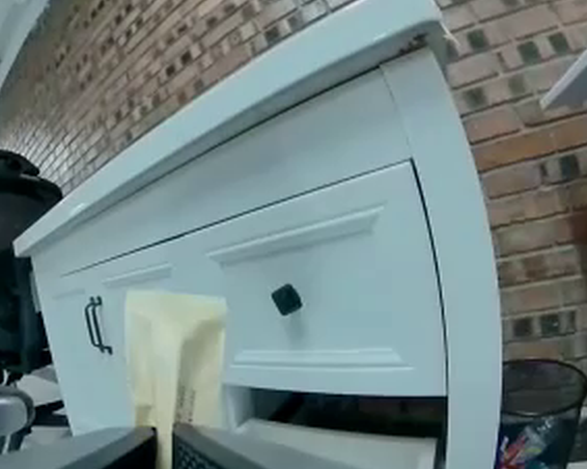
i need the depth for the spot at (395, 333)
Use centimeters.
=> 31.0 cm.
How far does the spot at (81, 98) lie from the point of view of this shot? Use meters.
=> 1.202 m.
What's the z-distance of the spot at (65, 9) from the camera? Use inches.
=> 48.0 in.
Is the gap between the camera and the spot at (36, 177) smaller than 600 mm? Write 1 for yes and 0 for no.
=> 0
